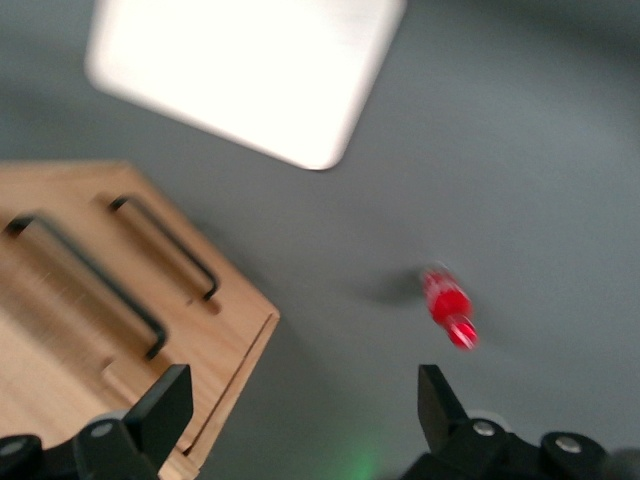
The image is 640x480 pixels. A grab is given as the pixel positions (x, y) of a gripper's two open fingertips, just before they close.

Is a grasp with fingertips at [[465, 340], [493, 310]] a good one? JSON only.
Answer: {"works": false, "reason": "slips"}

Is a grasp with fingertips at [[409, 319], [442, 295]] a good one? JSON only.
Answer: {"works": false, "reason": "misses"}

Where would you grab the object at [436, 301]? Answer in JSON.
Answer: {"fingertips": [[447, 343], [474, 313]]}

